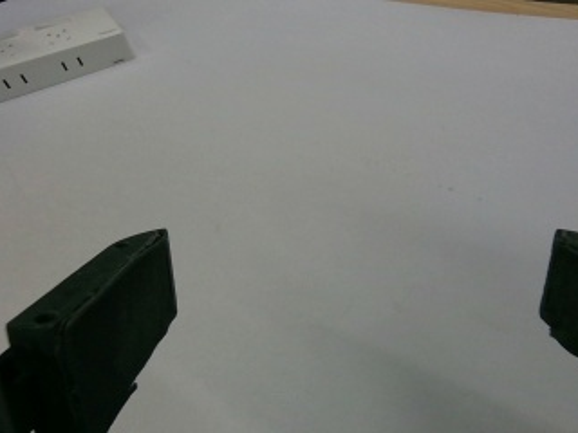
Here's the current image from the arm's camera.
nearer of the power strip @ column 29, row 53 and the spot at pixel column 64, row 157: The spot at pixel column 64, row 157.
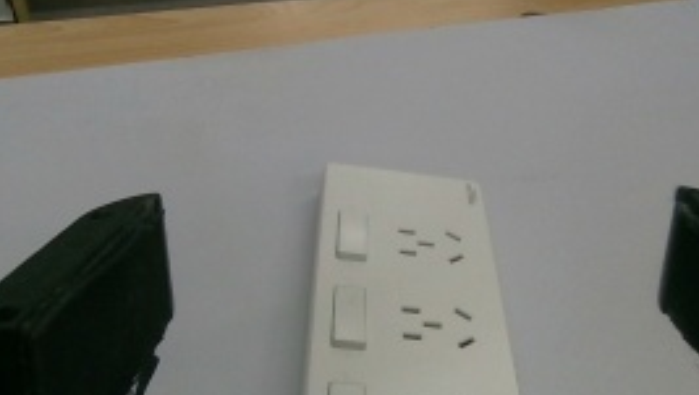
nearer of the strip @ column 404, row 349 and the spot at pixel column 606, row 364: The strip @ column 404, row 349.
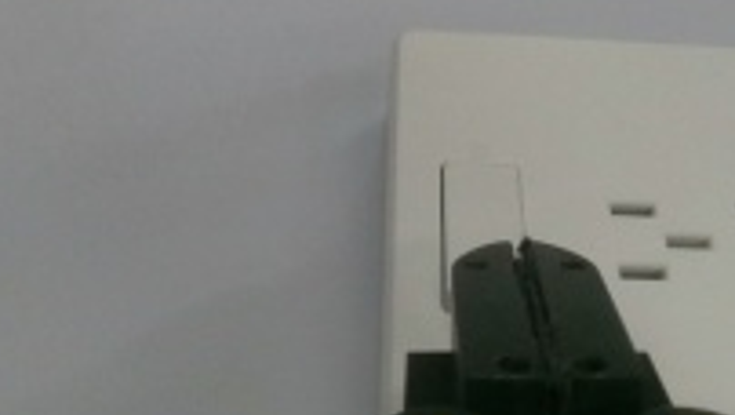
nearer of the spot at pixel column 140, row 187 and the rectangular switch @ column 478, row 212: The rectangular switch @ column 478, row 212.
